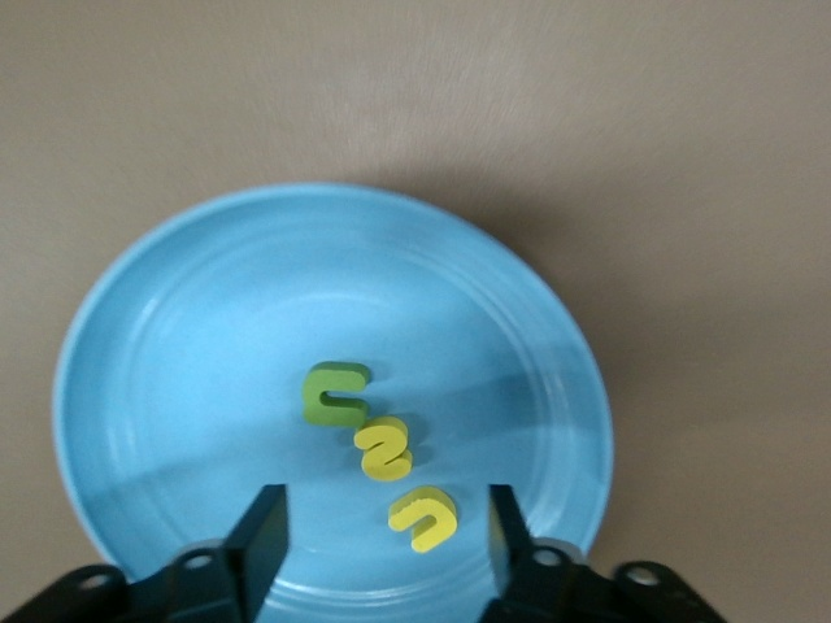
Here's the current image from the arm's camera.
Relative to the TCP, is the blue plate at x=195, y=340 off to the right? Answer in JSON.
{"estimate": false}
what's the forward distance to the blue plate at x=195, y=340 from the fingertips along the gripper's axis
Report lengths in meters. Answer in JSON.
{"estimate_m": 0.032}
